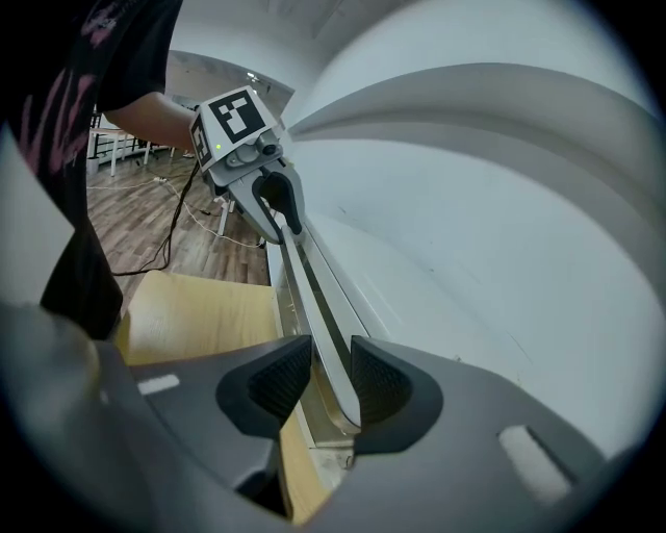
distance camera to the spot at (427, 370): 5.6 centimetres.
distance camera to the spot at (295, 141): 204.0 centimetres.
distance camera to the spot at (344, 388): 9.4 centimetres.
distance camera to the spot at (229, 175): 15.1 centimetres.
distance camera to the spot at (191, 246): 128.5 centimetres.
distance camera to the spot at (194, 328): 25.5 centimetres.
